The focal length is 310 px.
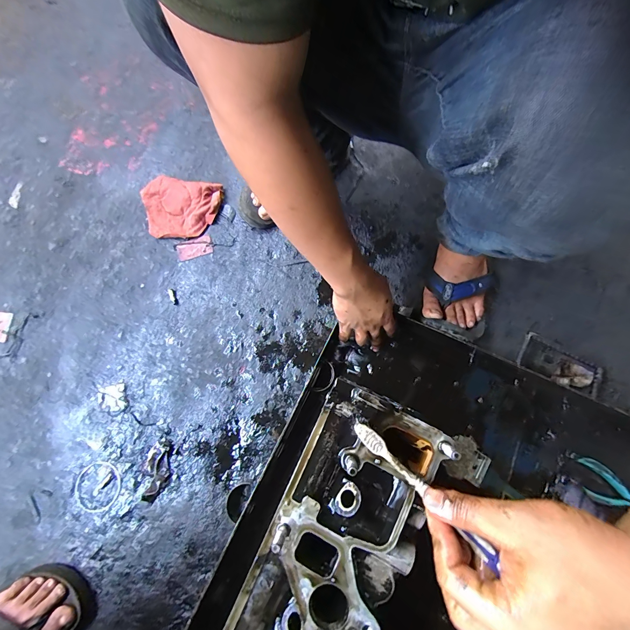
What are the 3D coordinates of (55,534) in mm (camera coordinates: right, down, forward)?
(-426, 361, 504)

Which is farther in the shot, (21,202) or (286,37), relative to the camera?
(21,202)

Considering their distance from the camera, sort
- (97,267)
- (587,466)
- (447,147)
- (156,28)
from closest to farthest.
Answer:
(447,147)
(587,466)
(97,267)
(156,28)

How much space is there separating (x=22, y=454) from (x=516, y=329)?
0.895 m

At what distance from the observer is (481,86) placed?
0.193 metres

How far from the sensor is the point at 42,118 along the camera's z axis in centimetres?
74.5

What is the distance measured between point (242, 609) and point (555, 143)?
1.266ft

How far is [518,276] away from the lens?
58.1cm

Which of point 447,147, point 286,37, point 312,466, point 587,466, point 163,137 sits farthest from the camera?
point 163,137

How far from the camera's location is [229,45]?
19.7 cm

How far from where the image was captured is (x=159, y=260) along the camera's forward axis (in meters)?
0.623

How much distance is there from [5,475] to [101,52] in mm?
1006

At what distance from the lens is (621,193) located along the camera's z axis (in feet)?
0.532

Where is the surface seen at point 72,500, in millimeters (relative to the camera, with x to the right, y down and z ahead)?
(-404, 310, 514)

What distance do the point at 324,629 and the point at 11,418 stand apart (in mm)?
635

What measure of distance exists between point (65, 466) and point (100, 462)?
0.060 metres

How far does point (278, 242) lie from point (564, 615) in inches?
23.04

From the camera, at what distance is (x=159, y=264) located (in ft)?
2.030

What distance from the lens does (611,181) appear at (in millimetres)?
160

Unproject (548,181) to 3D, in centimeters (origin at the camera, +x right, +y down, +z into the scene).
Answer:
(13.2, -7.5, 17.3)

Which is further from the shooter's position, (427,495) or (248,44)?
(427,495)

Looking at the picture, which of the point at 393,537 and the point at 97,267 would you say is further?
the point at 97,267

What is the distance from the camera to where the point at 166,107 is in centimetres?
71.9
